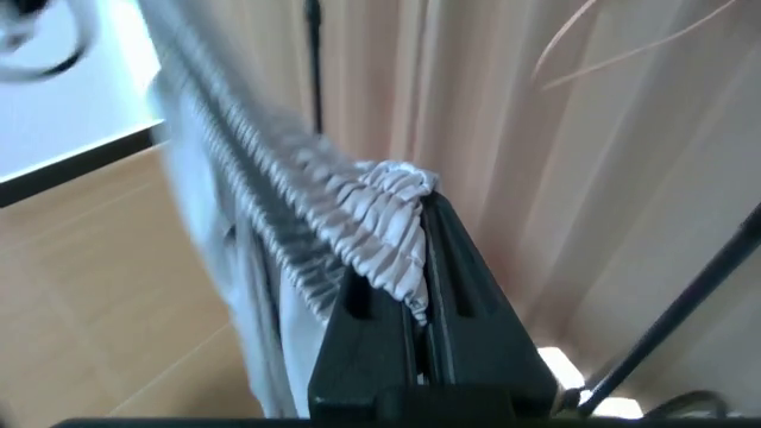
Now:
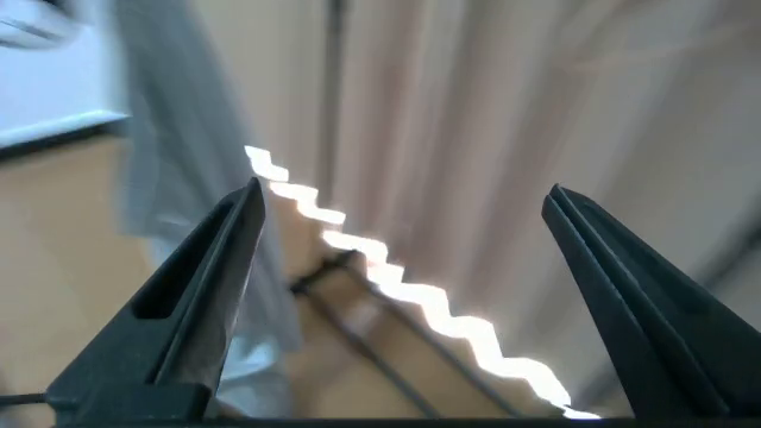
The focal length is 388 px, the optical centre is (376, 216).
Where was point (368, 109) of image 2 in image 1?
[355, 116]
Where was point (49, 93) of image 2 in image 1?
[37, 127]
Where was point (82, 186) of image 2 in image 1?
[81, 217]
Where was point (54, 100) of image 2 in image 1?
[43, 133]
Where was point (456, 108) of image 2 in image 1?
[442, 108]
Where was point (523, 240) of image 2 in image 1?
[524, 232]
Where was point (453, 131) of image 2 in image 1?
[442, 131]
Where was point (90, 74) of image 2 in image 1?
[76, 103]
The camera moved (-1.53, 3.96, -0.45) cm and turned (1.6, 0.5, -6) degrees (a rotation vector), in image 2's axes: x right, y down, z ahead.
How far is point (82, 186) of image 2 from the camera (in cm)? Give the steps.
Match in image 1: (81, 217)
Lens distortion: small
With the camera's turn undone = (81, 217) rotated by (-1.6, -0.5, 6) degrees = (77, 197)
Parallax in y = 197 - 186 = 11 px
Pixels from centre = 197 - 216 = -19 px
Depth = (focal length · move down - pixels from centre · move ahead) / parallax = (388 · 3.96 - (-19) · (-0.45)) / 11 = (1536.48 - 8.55) / 11 = 1527.93 / 11 = 138.9 cm
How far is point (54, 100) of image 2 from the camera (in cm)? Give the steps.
Match in image 1: (43, 133)
Lens distortion: small
With the camera's turn undone = (43, 133) rotated by (-1.6, -0.5, 6) degrees = (49, 109)
Parallax in y = 109 - 100 = 9 px, too small to triangulate
Depth ≈ 156.8 cm
